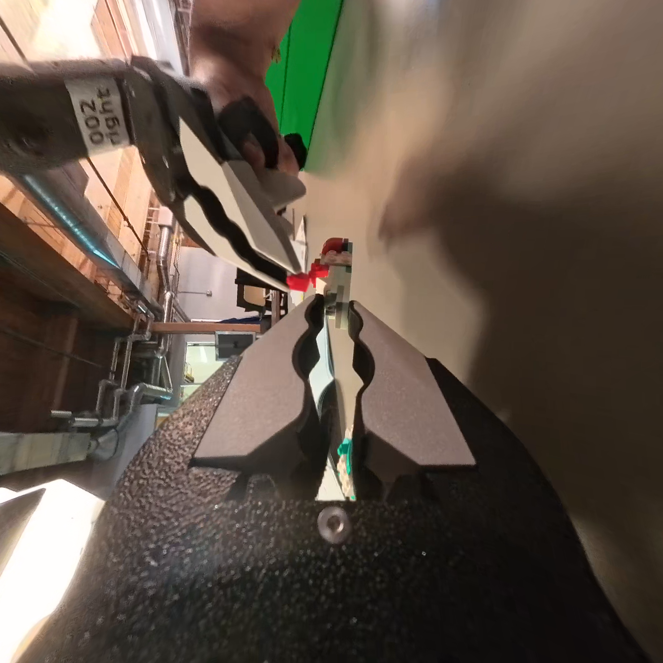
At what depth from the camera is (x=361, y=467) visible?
187mm

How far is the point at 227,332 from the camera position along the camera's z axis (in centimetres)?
218.6

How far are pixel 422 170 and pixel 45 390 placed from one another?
4708 mm

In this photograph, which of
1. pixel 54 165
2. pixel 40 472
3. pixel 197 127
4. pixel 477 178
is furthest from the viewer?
pixel 40 472

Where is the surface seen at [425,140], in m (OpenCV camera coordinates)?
(0.047, -0.096, 0.140)

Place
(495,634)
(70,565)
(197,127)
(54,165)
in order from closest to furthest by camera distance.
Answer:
(495,634), (197,127), (54,165), (70,565)

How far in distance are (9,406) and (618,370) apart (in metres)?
4.71

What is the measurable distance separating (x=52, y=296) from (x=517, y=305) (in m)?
4.83

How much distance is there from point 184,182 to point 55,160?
6.7 centimetres

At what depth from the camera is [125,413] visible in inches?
166.11

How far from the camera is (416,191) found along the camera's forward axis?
0.487 feet

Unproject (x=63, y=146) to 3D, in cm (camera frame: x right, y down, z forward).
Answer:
(-15.7, -10.8, 16.3)

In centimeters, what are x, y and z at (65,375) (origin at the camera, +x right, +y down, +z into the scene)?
(-329.3, 54.4, 343.8)

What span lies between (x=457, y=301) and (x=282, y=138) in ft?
0.64

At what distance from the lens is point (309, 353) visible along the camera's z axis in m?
0.11

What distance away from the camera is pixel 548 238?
0.08 meters

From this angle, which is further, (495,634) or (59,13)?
(59,13)

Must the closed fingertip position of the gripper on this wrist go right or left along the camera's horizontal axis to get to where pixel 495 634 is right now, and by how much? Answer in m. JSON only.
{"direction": "right", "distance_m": 0.023}

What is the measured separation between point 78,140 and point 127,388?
19.428ft

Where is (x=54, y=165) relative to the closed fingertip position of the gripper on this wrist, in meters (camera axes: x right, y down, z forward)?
(-0.165, -0.083, 0.013)

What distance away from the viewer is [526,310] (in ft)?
0.28

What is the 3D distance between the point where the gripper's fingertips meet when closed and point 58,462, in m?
4.22

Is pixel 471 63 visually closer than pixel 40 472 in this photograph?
Yes

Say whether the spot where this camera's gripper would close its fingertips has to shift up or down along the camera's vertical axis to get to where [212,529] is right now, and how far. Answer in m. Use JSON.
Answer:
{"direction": "down", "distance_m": 0.050}

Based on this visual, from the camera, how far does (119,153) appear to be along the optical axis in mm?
4557

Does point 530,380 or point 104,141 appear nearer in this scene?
point 530,380

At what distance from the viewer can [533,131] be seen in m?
0.09
